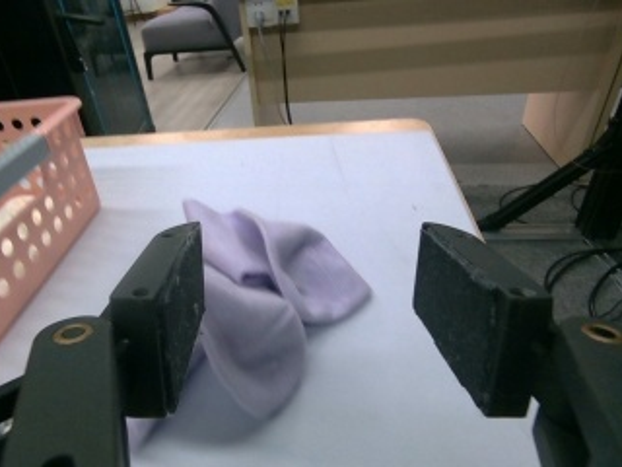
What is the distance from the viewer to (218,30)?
9.654ft

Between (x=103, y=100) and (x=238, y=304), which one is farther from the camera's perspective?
(x=103, y=100)

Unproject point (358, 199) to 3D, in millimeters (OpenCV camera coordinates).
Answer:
(33, -24, 304)

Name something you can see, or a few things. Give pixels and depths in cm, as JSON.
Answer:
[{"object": "grey chair", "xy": [191, 30], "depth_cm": 288.8}]

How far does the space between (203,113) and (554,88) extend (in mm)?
1723

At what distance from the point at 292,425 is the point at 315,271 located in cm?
7.8

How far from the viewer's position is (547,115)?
5.668ft

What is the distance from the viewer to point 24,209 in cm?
22.9

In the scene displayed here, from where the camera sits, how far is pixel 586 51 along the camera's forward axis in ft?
4.473

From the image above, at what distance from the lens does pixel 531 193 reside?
126.8 cm

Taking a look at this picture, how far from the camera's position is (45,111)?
0.915ft

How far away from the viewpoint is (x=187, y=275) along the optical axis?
87 mm

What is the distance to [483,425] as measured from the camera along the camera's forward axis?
0.167 m

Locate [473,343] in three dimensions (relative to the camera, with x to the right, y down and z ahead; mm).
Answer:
(30, 20, 80)

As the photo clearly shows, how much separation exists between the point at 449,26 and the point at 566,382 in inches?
58.44

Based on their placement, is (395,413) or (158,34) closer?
(395,413)

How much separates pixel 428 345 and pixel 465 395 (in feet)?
0.091

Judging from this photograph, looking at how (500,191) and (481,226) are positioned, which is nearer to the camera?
(481,226)
